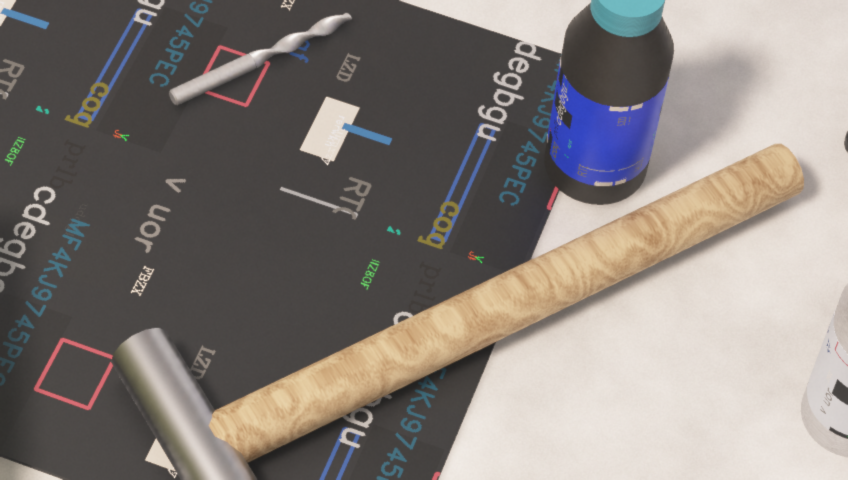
The distance from the camera to the hammer at (x=436, y=328) comes out to 40.1 in.
The bottle at (x=608, y=99) lies at roughly 40.3 in from the camera.
Measured in 3D, the distance from the hammer at (x=436, y=328) to point (x=152, y=277) is 5.1 in.
The camera sees point (x=152, y=277) at a depth of 41.5 in.
Point (x=765, y=184) appears at a camera distance of 42.1 in.
Along the camera's viewing axis, point (x=146, y=306) is 41.2 in out.
From the bottle at (x=608, y=99) to point (x=278, y=232) it is 6.3 in.
